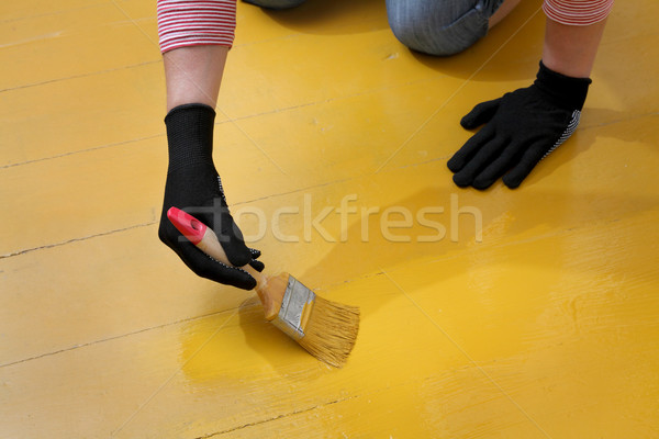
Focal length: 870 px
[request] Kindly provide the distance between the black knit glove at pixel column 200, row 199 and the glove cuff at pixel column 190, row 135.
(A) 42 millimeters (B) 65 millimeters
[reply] (B) 65 millimeters
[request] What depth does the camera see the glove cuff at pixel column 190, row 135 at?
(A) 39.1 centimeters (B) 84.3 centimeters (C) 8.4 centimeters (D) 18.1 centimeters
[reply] (B) 84.3 centimeters
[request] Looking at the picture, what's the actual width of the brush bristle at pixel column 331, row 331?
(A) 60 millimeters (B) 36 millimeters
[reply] (A) 60 millimeters
